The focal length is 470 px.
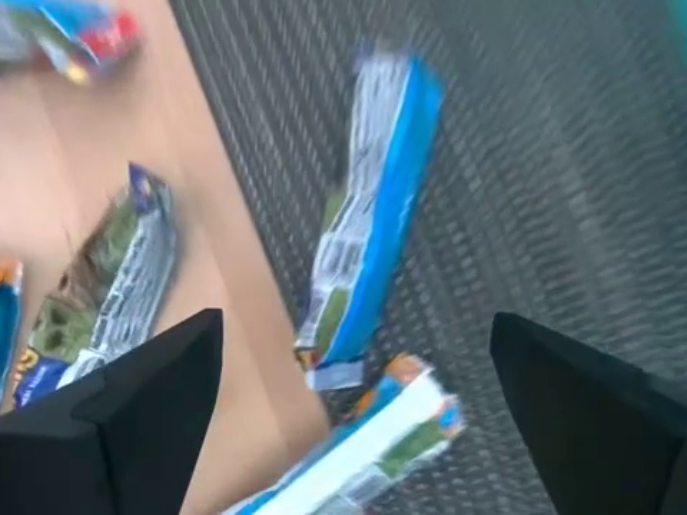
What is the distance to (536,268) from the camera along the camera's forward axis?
18.9 cm

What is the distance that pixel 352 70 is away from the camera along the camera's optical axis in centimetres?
19.0

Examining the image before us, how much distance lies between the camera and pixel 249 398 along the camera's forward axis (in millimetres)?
195

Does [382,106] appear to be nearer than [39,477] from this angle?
No

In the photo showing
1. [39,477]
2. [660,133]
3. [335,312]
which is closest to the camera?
[39,477]

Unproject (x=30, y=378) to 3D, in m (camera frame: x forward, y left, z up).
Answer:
(0.177, 0.125, -0.049)

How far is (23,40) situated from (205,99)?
7.3 cm

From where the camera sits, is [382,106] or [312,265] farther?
[312,265]

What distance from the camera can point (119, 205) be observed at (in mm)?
172

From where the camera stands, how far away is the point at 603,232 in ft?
0.62

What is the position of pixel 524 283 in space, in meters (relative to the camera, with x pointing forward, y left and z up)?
(0.190, -0.073, -0.011)

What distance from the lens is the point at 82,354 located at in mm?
181

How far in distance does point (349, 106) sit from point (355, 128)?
0.02 meters

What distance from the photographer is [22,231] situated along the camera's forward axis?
7.76 inches

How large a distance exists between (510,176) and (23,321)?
0.715ft

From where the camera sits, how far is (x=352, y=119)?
17.4 centimetres

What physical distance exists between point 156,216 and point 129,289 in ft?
0.10

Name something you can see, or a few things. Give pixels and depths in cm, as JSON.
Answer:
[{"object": "blue bar", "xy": [364, 228], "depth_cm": 16.7}]
